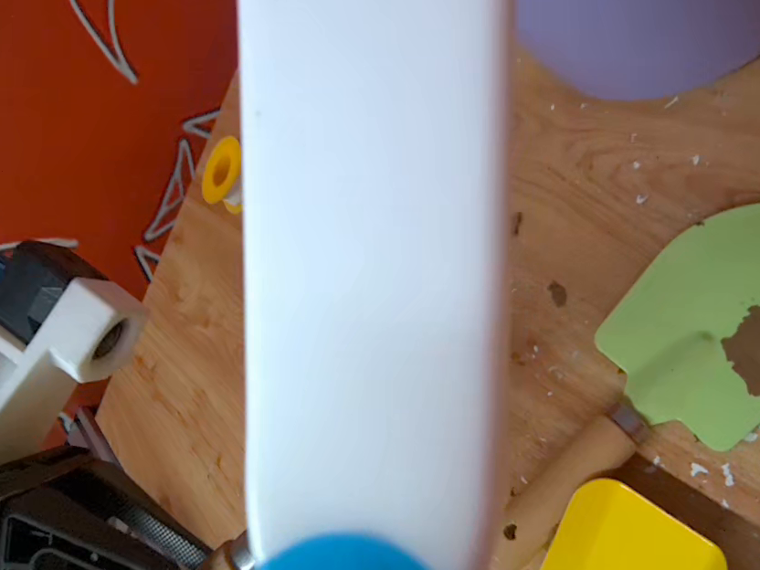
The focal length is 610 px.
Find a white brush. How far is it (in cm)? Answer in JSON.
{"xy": [374, 175], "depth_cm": 6.4}
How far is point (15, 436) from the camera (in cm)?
22.9
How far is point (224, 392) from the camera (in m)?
0.51
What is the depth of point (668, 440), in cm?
27.3
